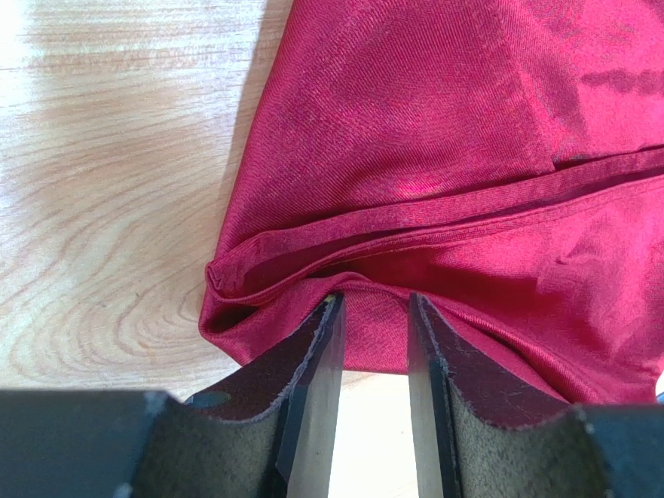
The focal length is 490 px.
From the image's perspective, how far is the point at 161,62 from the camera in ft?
0.36

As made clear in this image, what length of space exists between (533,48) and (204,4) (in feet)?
0.33

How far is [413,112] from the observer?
138 mm

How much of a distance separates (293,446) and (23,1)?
0.09 m

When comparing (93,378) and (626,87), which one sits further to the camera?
(626,87)

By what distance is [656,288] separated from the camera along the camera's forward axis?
0.769 ft

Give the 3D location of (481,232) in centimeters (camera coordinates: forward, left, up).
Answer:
(16.6, -5.2, 0.6)

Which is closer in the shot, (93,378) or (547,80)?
(93,378)

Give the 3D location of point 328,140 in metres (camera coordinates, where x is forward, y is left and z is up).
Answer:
(0.130, 0.001, 0.029)

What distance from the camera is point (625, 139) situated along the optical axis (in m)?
0.18

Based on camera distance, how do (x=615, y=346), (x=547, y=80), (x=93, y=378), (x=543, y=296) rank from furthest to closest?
(x=615, y=346) > (x=543, y=296) > (x=547, y=80) > (x=93, y=378)

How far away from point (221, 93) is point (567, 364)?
0.19 metres

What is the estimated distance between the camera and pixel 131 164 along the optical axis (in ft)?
0.38

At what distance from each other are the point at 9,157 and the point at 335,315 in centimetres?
7.7

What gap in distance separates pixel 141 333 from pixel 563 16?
0.511 ft

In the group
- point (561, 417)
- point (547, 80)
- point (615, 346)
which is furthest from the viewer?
point (615, 346)

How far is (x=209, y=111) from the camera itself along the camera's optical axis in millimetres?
117

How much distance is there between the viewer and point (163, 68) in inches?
4.30

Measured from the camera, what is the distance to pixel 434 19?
12.9 centimetres

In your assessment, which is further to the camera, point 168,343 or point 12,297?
point 168,343

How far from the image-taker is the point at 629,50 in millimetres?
163

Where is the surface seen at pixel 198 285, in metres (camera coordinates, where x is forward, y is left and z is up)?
(0.134, 0.035, -0.010)

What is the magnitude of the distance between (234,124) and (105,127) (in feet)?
0.09
